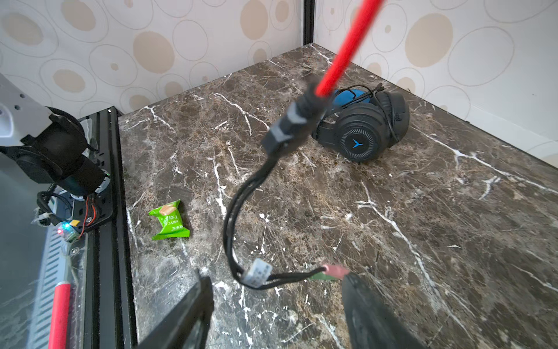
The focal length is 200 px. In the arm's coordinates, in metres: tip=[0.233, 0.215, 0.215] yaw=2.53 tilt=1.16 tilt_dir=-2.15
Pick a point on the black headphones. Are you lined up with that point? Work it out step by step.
Black headphones: pixel (370, 125)
Going straight down, the gripper lands at: (289, 321)
Offset right in the picture ≈ 0.149 m
Offset up in the picture ≈ 0.239 m
Picture right, in the arm's axes = (cos(yaw), sin(yaw)) = (cos(2.53), sin(2.53)) = (-0.819, 0.574)
Picture up, in the arm's axes = (-sin(yaw), cos(yaw)) = (-0.574, -0.819)
Move = offset right × picture right + offset up × picture up = 0.149 × (-0.819, 0.574) + 0.239 × (-0.574, -0.819) = (-0.259, -0.110) m
Goal = tip + move = (0.233, 0.215) + (-0.259, -0.110) = (-0.026, 0.105) m
Length of the move = √((-0.259)² + (-0.110)²) = 0.281 m
Lined up (within 0.02 m)? 0.281 ≥ 0.02, so no
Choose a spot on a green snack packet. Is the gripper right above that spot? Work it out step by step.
Green snack packet: pixel (167, 213)
Going straight down, the gripper lands at: (289, 321)
Offset right in the picture ≈ -0.197 m
Offset up in the picture ≈ 0.138 m
Picture right, in the arm's axes = (cos(yaw), sin(yaw)) = (cos(2.53), sin(2.53)) = (-0.819, 0.574)
Picture up, in the arm's axes = (-sin(yaw), cos(yaw)) = (-0.574, -0.819)
Move = offset right × picture right + offset up × picture up = -0.197 × (-0.819, 0.574) + 0.138 × (-0.574, -0.819) = (0.082, -0.226) m
Goal = tip + move = (0.233, 0.215) + (0.082, -0.226) = (0.315, -0.011) m
Length of the move = √(0.082² + (-0.226)²) = 0.240 m
Lined up (within 0.02 m)? 0.240 ≥ 0.02, so no
